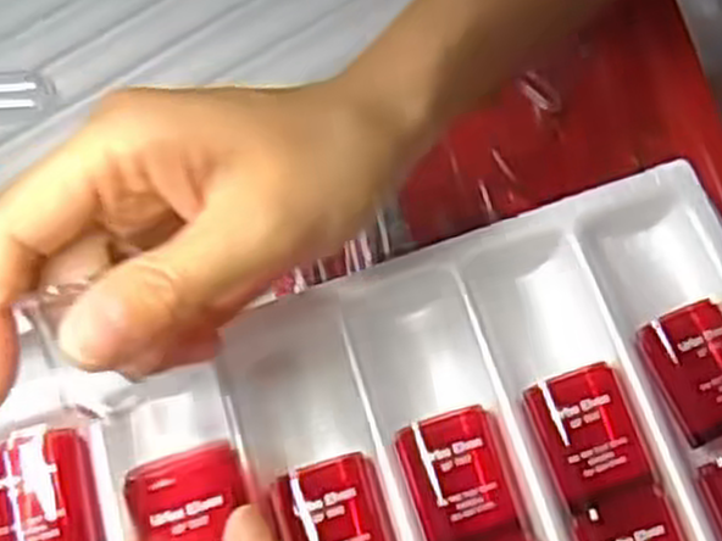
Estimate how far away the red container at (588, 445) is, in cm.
30.2
